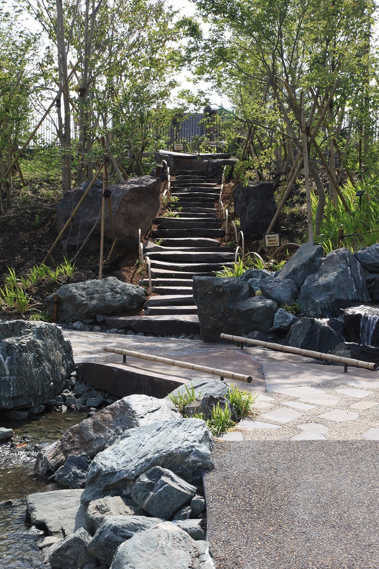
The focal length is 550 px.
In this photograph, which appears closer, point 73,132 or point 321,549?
point 321,549

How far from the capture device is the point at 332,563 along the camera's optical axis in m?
2.50

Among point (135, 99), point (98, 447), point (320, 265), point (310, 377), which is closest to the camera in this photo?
point (98, 447)

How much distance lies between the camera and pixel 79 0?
14160mm

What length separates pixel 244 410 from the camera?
177 inches

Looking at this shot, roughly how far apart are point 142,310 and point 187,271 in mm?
1973

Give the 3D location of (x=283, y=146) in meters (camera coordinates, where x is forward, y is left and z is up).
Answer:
(15.66, -2.67, 3.94)

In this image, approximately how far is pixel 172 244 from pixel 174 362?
7418 millimetres

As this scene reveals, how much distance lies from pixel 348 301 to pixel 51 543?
17.8ft

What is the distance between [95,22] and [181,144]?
764 cm

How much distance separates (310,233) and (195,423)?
679 centimetres

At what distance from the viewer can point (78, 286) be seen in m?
9.98

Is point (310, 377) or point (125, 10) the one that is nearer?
point (310, 377)

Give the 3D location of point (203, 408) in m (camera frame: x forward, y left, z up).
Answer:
(4.28, -0.11, -0.97)

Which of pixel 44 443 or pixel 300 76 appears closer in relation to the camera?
pixel 44 443

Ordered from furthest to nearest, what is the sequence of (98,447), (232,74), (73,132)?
(73,132)
(232,74)
(98,447)

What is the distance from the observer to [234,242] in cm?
1288

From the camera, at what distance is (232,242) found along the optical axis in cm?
1287

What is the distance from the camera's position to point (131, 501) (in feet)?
11.5

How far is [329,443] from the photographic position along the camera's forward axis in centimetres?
379

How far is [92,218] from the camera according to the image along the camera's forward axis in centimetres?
1271

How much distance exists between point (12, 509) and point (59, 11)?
12523 millimetres

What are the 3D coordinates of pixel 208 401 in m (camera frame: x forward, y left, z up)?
(4.32, -0.15, -0.92)
